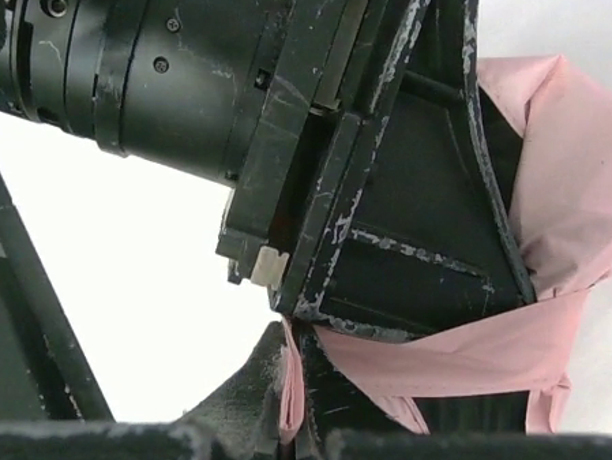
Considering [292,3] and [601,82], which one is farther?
[601,82]

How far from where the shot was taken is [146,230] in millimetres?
308

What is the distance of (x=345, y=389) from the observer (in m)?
0.093

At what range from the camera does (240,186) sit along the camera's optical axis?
12.5 centimetres

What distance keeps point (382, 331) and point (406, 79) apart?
0.210ft

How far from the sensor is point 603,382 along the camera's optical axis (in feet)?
0.692

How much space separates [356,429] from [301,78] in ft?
0.255

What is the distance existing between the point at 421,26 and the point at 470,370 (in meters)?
0.089

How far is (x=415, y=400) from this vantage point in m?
0.149

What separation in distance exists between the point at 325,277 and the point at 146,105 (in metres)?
0.061

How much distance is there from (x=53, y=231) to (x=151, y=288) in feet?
0.289

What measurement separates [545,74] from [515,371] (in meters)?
0.081

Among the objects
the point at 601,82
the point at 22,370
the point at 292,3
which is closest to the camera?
the point at 292,3

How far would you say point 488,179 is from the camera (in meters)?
0.142

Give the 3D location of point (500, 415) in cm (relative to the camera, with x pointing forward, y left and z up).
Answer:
(15.5, -5.8, -5.5)

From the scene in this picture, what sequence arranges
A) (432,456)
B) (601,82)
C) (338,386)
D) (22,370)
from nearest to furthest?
(432,456), (338,386), (601,82), (22,370)

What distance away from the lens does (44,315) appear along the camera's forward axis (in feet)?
1.045

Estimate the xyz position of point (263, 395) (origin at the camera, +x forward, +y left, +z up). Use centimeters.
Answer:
(9.0, 0.7, -2.8)

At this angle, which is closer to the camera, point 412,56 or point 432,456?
point 432,456

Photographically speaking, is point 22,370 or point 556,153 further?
point 22,370

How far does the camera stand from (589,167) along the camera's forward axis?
5.68 inches

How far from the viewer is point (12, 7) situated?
0.123m

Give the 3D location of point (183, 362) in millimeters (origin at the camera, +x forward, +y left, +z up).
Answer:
(277, 65, -70)
